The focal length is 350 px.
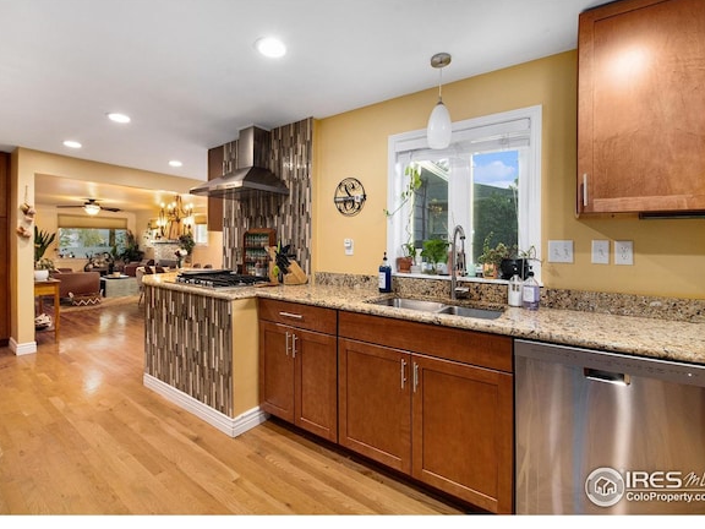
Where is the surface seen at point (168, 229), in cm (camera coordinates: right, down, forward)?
(-518, -97, 957)

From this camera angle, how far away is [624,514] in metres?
1.25

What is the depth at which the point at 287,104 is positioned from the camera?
2589 millimetres

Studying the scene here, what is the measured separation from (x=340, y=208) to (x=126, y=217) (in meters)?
10.9

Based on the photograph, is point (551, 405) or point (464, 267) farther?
point (464, 267)

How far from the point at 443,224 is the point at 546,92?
91cm

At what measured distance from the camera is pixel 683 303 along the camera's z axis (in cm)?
159

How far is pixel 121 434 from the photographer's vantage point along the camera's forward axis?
2.17m

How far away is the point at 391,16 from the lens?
1.63m

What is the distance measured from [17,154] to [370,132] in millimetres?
3981

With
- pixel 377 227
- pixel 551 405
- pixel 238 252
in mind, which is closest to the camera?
pixel 551 405

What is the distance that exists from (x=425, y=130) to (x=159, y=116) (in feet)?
7.11

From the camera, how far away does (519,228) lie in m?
2.05

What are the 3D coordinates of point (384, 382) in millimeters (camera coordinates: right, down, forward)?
(163, 607, 1772)

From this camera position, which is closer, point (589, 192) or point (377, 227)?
point (589, 192)

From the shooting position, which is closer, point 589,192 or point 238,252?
point 589,192

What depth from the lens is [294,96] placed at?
8.03ft

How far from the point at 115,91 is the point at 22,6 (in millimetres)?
851

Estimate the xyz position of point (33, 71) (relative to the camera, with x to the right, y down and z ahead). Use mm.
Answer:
(-1951, -1177, 2073)

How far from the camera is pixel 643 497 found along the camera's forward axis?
1.22m

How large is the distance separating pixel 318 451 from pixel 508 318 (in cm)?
134

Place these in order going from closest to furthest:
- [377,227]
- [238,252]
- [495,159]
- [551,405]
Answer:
[551,405], [495,159], [377,227], [238,252]

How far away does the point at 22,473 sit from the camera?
1770 mm
